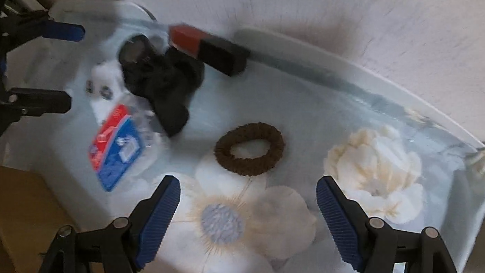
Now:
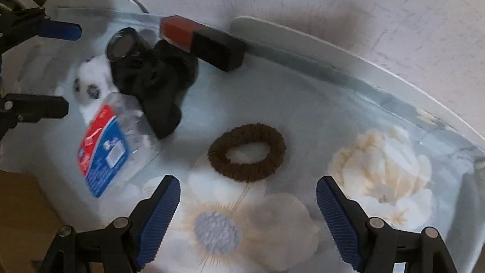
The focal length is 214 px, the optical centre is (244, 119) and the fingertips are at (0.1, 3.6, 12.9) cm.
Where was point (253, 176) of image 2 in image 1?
[254, 170]
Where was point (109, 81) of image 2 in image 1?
[121, 83]
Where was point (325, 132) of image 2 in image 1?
[320, 130]
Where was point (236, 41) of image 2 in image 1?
[240, 49]
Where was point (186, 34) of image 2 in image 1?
[193, 42]
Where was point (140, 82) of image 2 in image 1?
[152, 85]
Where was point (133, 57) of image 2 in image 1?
[144, 62]
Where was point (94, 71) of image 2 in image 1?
[106, 74]
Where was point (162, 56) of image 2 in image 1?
[173, 61]
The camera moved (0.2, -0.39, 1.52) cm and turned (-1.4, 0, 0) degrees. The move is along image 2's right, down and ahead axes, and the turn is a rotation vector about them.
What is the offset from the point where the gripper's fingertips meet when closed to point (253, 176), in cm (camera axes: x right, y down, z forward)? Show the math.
In image 1: (254, 170)
Lens distortion: small
Corrected for the turn = (254, 170) rotated by (1.4, 0, 0) degrees = (254, 165)
Disparity in y = 165 - 176 = -11 px
Pixels from centre = 165 - 119 = 46 px
Depth = (focal length * move down - pixels from centre * move ahead) / disparity = (214 * (-0.39) - 46 * 1.52) / (-11) = (-83.46 - 69.92) / (-11) = -153.38 / (-11) = 13.9 cm
Right of the camera = (x - centre x) * depth / focal length = (253 - 244) * 13.9 / 214 = 0.6 cm
Down from the camera = (y - centre y) * depth / focal length = (176 - 119) * 13.9 / 214 = 3.7 cm
Offset = (right, down, depth) - fingertips = (0.6, 3.7, 13.9) - (0.1, 3.6, 12.9) = (0.5, 0.1, 1.0) cm
If I closed now, would that point be between the fingertips? maybe
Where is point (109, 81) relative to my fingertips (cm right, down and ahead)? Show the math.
In image 1: (121, 83)
Lens distortion: too large to triangulate
Depth: about 13.9 cm
Right of the camera: about -10.4 cm
Down from the camera: about -3.0 cm
Offset = (right, down, depth) - fingertips = (-10.4, -3.0, 13.9) - (0.1, 3.6, 12.9) = (-10.5, -6.6, 1.0) cm
If I closed now, would that point be between the fingertips? no
